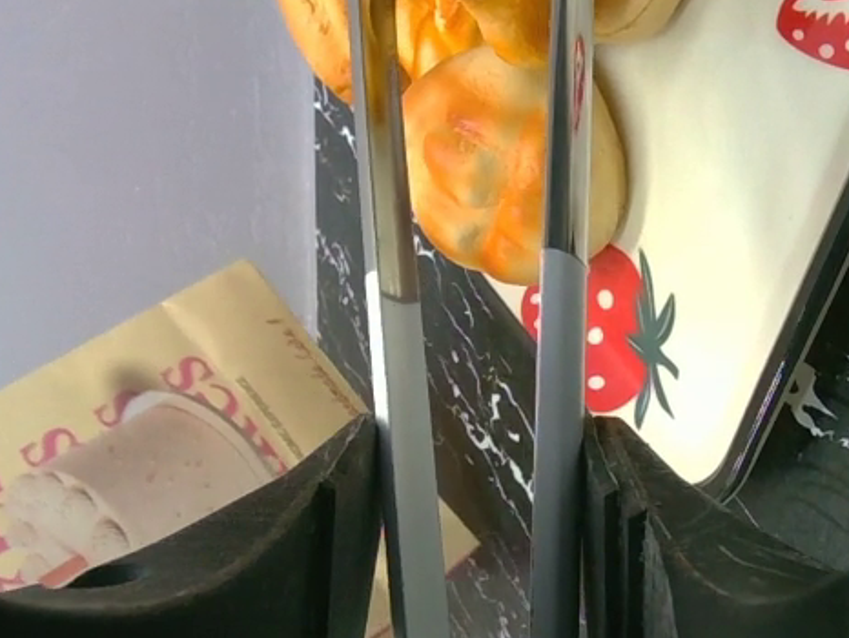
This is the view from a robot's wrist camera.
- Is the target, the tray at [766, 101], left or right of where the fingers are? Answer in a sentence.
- Horizontally, the tray at [766, 101] is offset from the gripper to the right.
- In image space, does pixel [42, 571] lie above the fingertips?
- No.
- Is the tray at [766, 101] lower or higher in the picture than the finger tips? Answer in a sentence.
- In the picture, the tray at [766, 101] appears higher than the finger tips.
